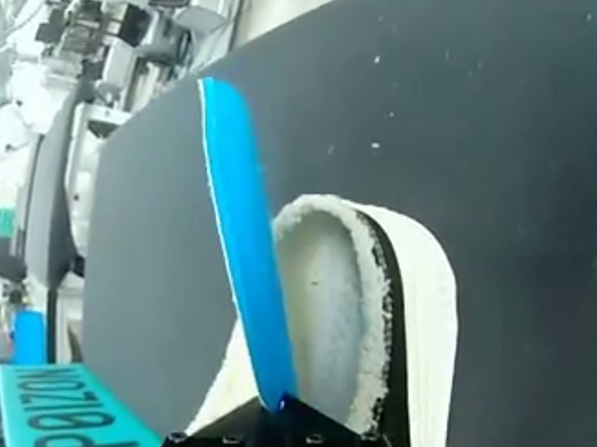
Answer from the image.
Input: Is the blue insole seen at x=238, y=237 further away from the camera than the spot at pixel x=94, y=435?
Output: no
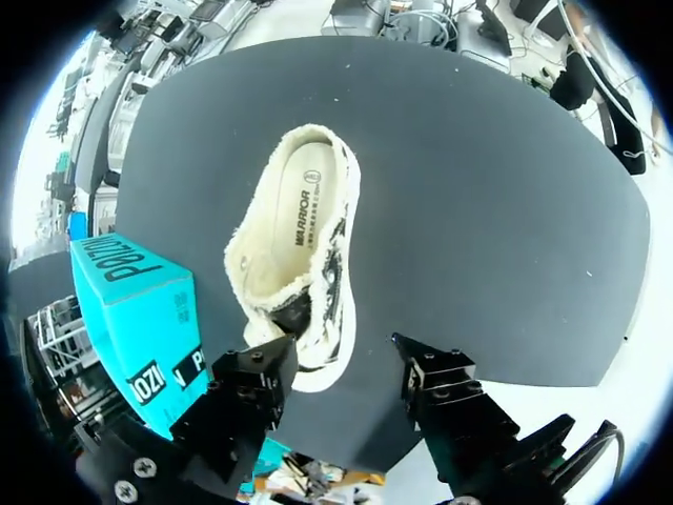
Input: Is the spot at pixel x=411, y=273 further away from the camera than the spot at pixel x=319, y=259?
Output: yes
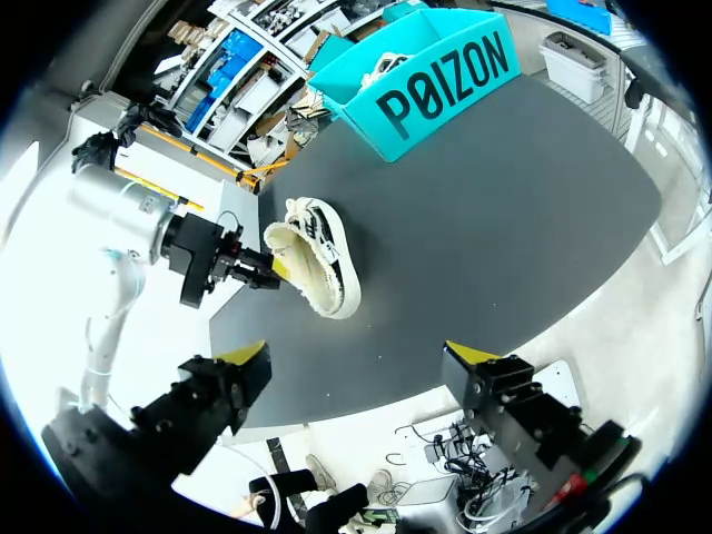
Input: Is the shoe seen at x=316, y=261 further away from the camera than the spot at pixel x=187, y=139?
Output: no
